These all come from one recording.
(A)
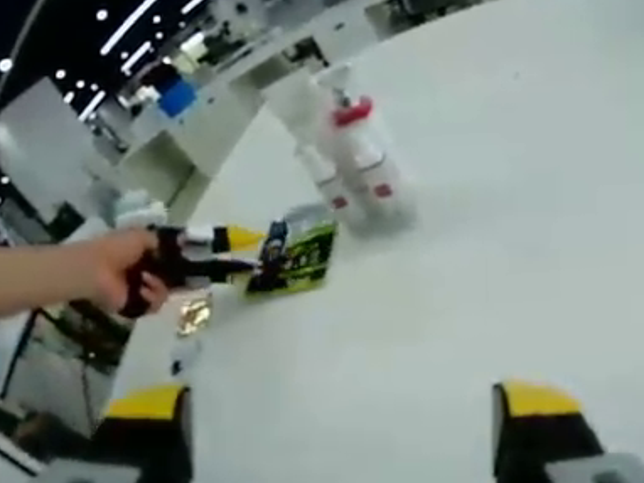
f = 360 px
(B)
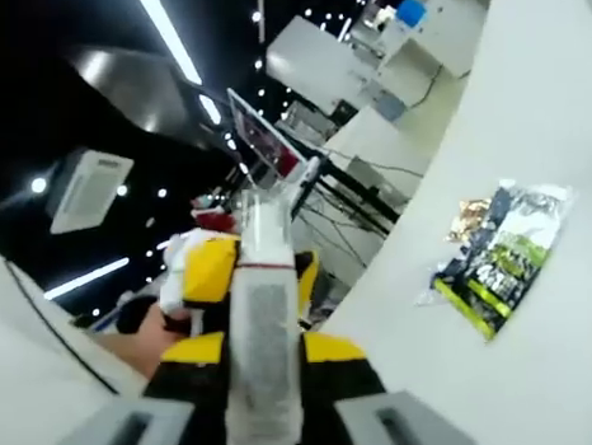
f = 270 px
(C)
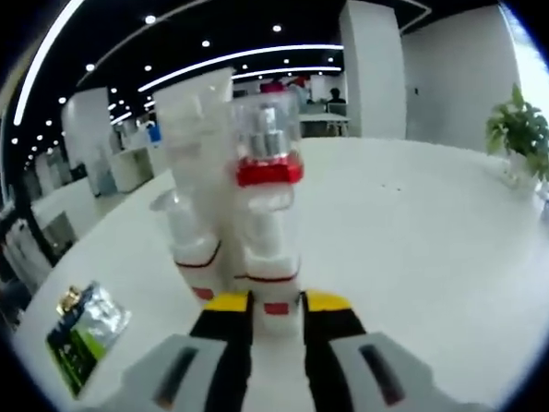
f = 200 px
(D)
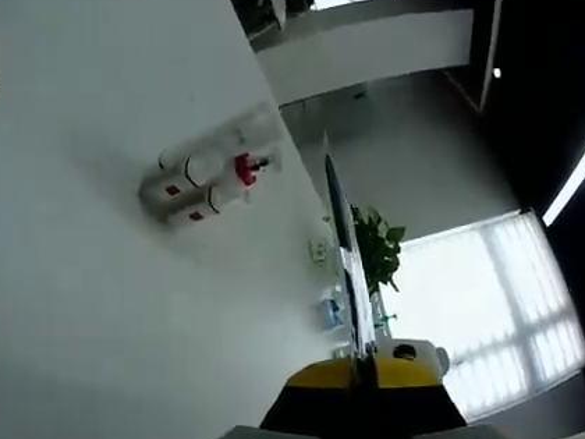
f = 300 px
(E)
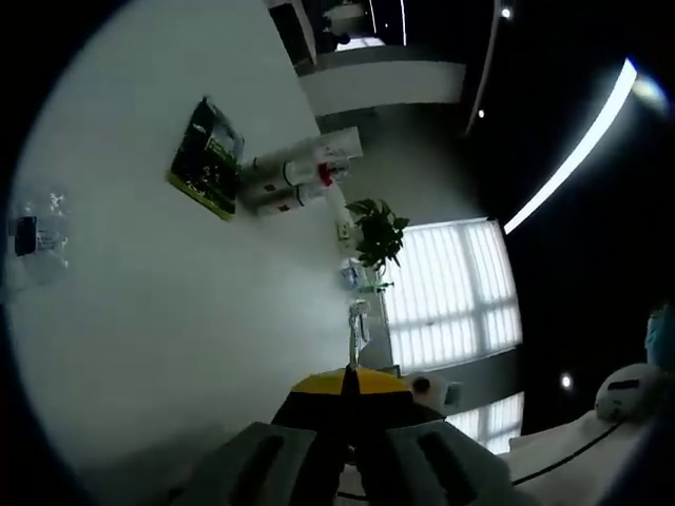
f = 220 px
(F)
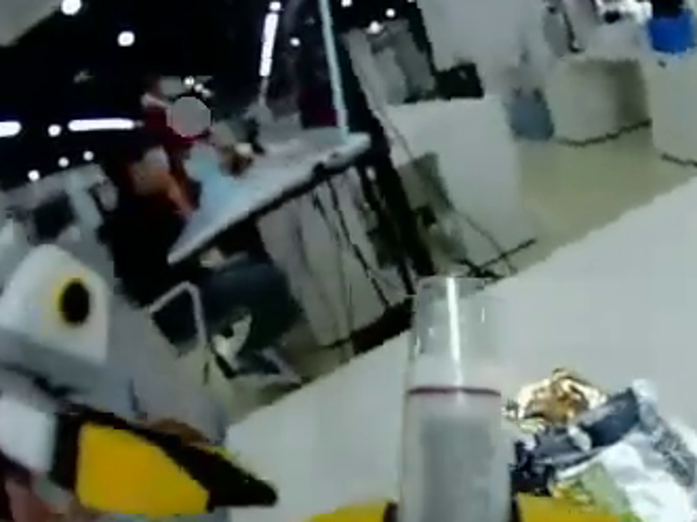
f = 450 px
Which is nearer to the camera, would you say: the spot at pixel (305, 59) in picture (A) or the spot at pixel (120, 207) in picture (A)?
spot at pixel (120, 207) in picture (A)
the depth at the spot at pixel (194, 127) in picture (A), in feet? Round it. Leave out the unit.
9
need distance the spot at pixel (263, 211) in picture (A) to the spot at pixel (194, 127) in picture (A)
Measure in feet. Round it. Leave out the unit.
8
